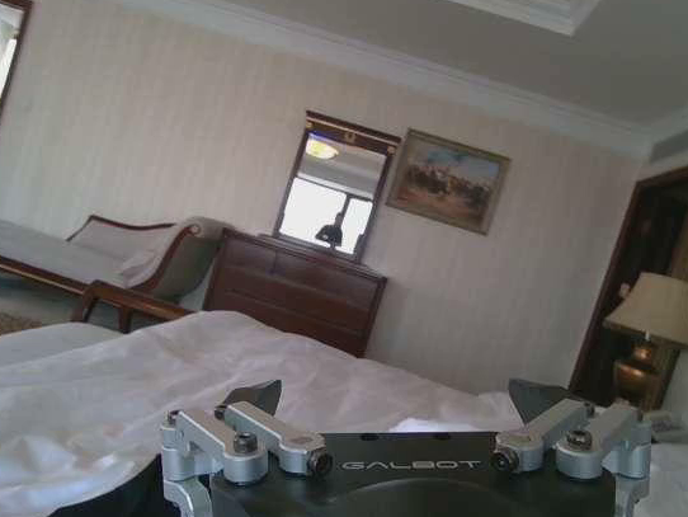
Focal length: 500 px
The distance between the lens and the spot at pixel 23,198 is 13 ft.
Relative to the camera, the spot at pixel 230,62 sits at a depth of 13 ft.
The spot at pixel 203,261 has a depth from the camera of 11 ft.
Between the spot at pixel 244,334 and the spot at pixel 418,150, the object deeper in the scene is the spot at pixel 418,150.
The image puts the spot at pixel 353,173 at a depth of 12 ft.
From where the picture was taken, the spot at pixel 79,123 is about 13 ft away.
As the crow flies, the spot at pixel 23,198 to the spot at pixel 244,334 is 11 ft.
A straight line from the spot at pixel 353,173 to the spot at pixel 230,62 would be 4 ft long.
